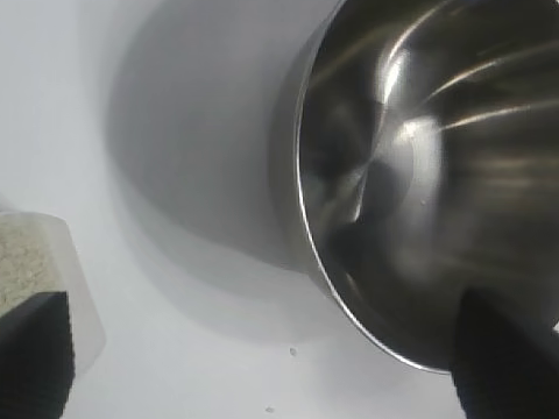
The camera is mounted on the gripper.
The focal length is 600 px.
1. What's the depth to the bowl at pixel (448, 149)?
35.8cm
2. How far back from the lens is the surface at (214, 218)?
33.6cm
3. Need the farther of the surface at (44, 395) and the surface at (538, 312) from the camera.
the surface at (538, 312)
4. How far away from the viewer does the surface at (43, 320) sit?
10.7cm
